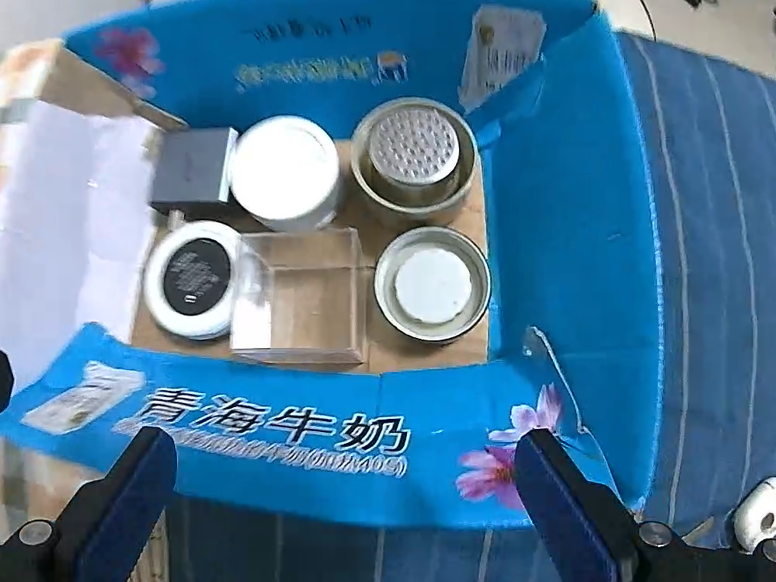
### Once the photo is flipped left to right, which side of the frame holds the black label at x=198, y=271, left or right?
right

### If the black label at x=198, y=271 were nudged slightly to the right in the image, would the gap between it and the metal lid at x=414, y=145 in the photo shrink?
yes

